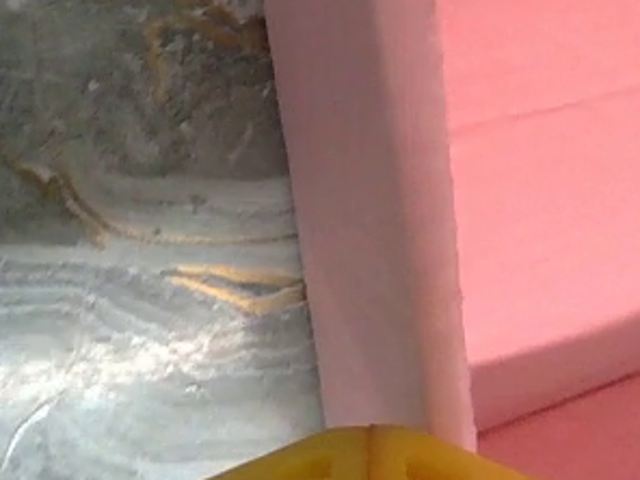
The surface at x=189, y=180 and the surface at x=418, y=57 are 0.051 meters apart.
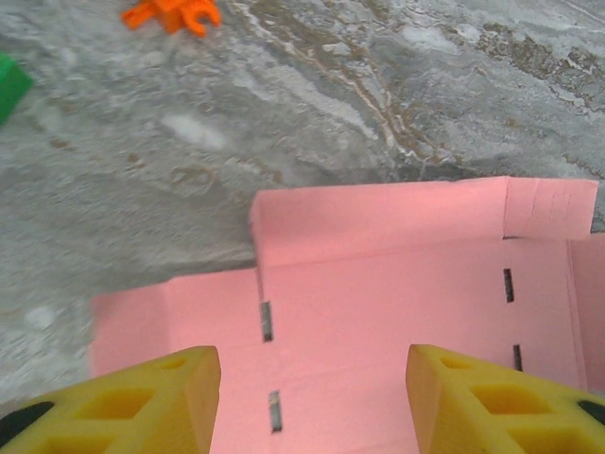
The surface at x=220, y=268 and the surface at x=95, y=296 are 0.059 meters apart.
